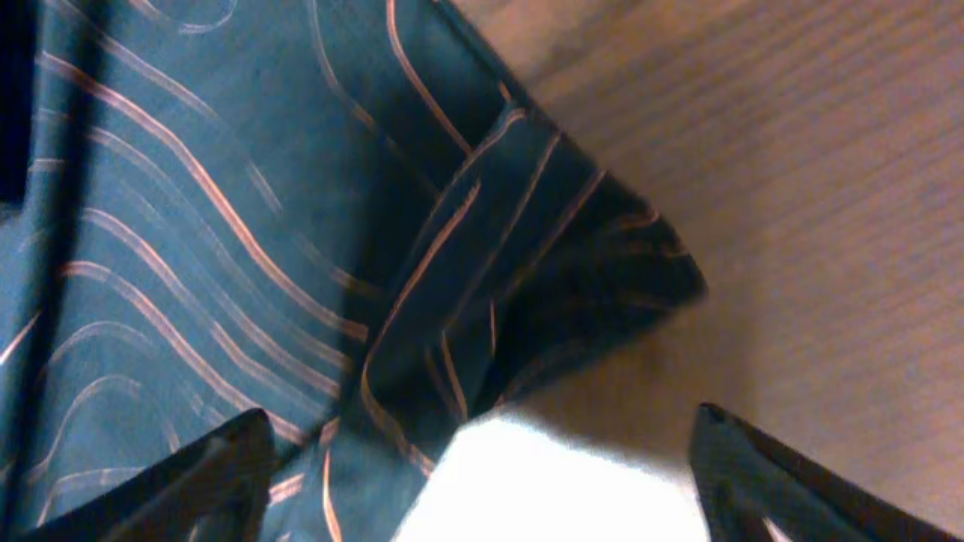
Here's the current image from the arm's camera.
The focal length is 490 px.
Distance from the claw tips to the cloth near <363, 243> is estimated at 6.3cm.
